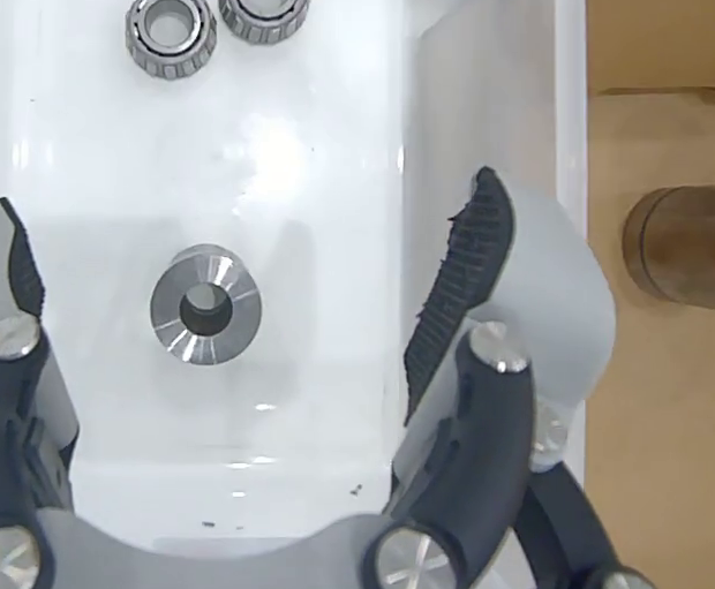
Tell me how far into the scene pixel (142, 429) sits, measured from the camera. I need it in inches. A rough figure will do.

Roughly 9 in from the viewpoint.

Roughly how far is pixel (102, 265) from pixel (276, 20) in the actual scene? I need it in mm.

Estimated: 126 mm.

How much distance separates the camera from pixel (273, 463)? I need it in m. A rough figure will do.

It's about 0.25 m away.

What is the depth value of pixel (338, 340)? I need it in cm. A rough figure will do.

About 25 cm from the camera.

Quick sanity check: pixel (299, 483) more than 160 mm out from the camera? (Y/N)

Y

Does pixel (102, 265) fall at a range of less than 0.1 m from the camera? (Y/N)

N

